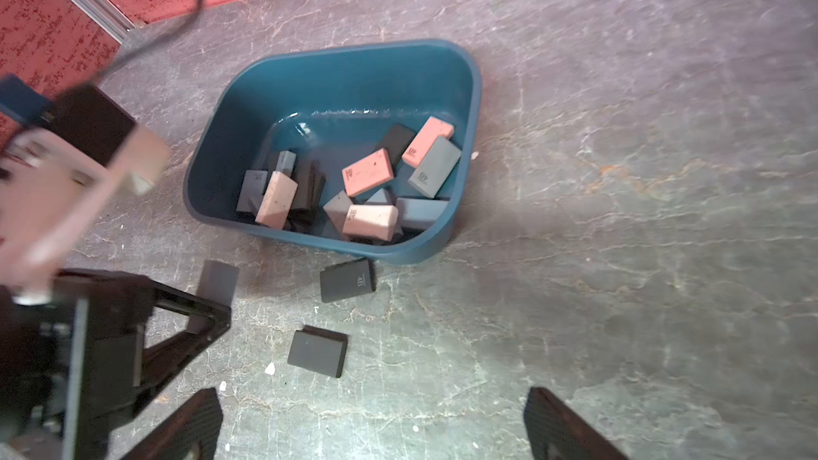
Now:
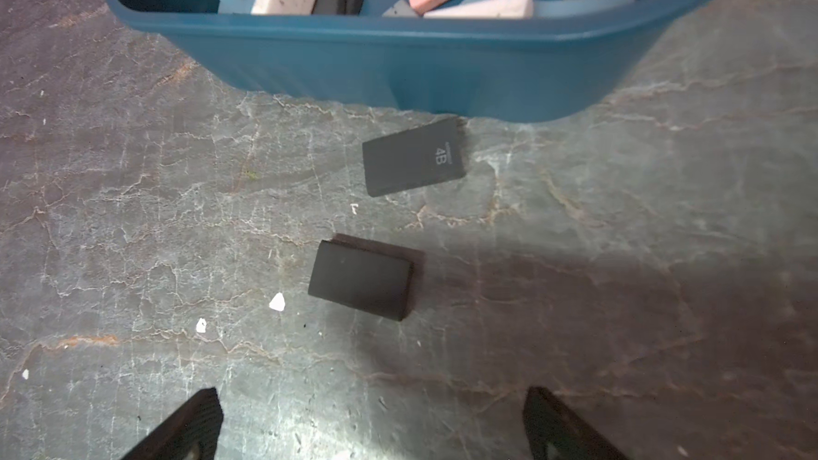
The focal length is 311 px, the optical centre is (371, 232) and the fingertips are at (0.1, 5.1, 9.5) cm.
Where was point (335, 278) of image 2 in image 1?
[303, 353]
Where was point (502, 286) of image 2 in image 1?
[392, 355]
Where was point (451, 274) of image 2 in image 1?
[367, 349]
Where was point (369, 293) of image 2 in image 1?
[321, 361]
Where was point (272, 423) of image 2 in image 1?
[264, 447]
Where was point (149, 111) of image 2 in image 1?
[195, 243]
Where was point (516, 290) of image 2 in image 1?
[399, 358]
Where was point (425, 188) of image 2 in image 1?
[354, 297]
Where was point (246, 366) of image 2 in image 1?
[250, 411]
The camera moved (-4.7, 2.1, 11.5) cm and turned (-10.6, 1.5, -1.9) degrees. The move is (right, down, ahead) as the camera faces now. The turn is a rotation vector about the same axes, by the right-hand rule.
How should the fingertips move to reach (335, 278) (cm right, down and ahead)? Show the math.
In image 1: (303, 353)
Lens distortion: small
With the camera's turn undone = (303, 353) rotated by (10.6, -1.5, 1.9) degrees = (295, 289)
Shift in x = 295 - 335 = -40 px
Pixels from centre = 295 - 371 = -76 px
Depth = (focal length * move right - pixels from centre * move ahead) / shift = (311 * (-4.7) - (-76) * 11.5) / (-40) = (-1461.7 - (-874)) / (-40) = -587.7 / (-40) = 14.7 cm
Right of the camera ≈ -1.7 cm
Down from the camera ≈ 2.0 cm
Offset = (right, down, depth) - fingertips = (-1.7, 2.0, 14.7) - (0.1, 5.1, 9.5) = (-1.8, -3.1, 5.2) cm
Is that point where the fingertips would close? no
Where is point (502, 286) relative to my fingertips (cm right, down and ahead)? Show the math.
In image 1: (392, 355)
Lens distortion: small
With the camera's turn undone = (392, 355) rotated by (10.6, -1.5, 1.9) degrees = (380, 293)
Shift in x = 380 - 502 = -122 px
Pixels from centre = 380 - 371 = 9 px
Depth = (focal length * move right - pixels from centre * move ahead) / shift = (311 * (-4.7) - 9 * 11.5) / (-122) = (-1461.7 - 103.5) / (-122) = -1565.2 / (-122) = 12.8 cm
Right of the camera = (x - centre x) * depth / focal length = (502 - 371) * 12.8 / 311 = 5.4 cm
Down from the camera = (y - centre y) * depth / focal length = (286 - 232) * 12.8 / 311 = 2.2 cm
Offset = (right, down, depth) - fingertips = (5.4, 2.2, 12.8) - (0.1, 5.1, 9.5) = (5.3, -2.9, 3.3) cm
Is that point where the fingertips would close? no
